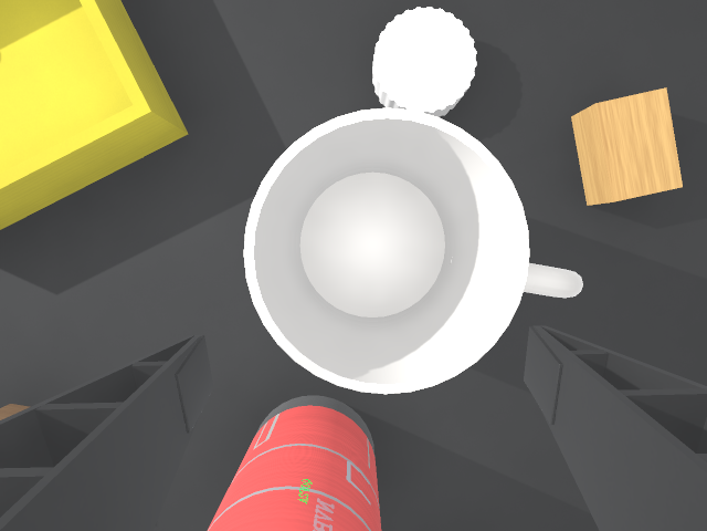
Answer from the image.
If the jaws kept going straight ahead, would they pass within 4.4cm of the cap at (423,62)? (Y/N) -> N
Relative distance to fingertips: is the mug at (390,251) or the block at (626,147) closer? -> It would be the mug.
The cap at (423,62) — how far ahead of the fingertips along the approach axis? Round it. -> Approximately 13cm.
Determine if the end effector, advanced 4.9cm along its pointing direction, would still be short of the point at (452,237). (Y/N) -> Y
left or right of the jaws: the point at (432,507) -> Hmm, right.
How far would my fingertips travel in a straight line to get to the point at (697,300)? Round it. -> Looks like 22cm.
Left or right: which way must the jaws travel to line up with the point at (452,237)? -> Right, as far as I can tell.
